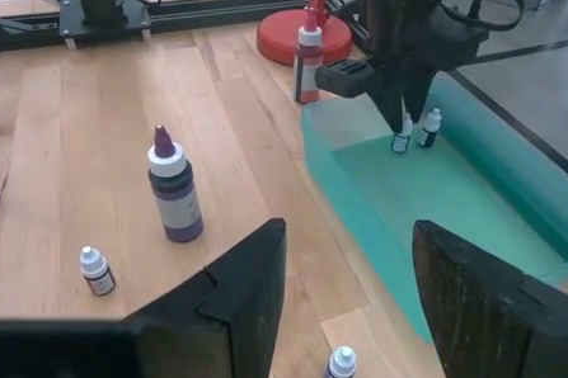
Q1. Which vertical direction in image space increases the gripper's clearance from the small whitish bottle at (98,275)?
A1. up

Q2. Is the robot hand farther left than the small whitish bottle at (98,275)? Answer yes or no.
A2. no

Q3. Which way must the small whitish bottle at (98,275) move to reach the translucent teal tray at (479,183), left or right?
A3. right

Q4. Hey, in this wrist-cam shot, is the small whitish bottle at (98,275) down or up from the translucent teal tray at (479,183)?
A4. down

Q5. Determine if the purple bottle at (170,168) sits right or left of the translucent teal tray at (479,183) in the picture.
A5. left

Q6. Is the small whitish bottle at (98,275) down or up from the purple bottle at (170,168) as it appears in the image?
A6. down

